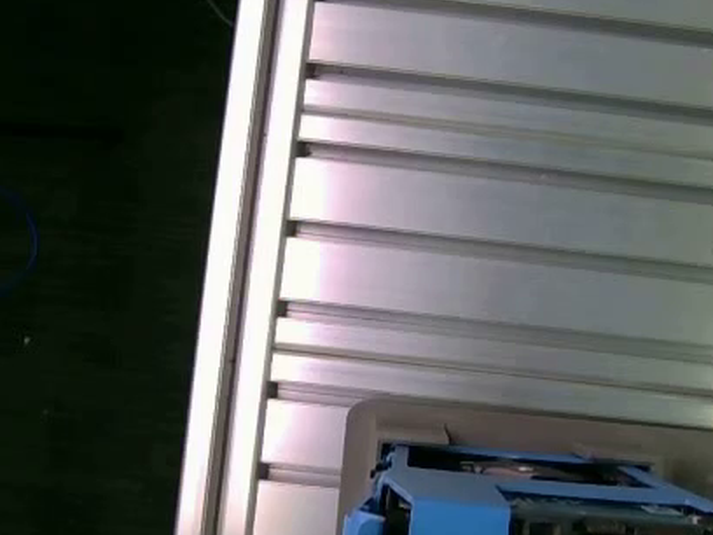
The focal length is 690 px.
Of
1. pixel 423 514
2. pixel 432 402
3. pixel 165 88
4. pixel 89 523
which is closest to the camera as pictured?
pixel 423 514

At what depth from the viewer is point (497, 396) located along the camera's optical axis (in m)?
0.330

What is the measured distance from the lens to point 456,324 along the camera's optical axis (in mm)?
337

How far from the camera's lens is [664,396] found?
0.322 m

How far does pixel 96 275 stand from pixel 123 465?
31.9 cm

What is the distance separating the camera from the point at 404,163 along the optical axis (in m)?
0.350

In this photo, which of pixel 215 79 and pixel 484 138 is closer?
pixel 484 138

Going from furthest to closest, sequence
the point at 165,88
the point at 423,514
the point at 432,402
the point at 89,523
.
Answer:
the point at 165,88 → the point at 89,523 → the point at 432,402 → the point at 423,514

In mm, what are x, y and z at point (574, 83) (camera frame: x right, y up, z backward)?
(109, 92, -346)

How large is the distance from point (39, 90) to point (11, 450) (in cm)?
60.2

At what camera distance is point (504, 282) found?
1.105ft

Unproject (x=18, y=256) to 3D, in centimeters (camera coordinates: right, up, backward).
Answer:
(-55.9, 1.6, -121.7)

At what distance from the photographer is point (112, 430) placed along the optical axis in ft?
3.827

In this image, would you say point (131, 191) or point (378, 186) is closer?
point (378, 186)

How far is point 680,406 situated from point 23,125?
1.154m

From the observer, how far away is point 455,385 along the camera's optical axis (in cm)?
33.3

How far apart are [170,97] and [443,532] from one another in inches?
45.65

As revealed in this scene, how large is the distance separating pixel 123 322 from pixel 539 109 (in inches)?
38.63

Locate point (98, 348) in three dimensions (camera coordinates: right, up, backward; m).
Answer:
(-0.424, -0.137, -1.186)

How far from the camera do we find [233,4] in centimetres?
123.9

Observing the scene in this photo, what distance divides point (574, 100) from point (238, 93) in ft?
0.547

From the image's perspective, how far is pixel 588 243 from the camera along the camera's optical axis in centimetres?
33.5

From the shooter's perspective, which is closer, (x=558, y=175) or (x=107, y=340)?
(x=558, y=175)
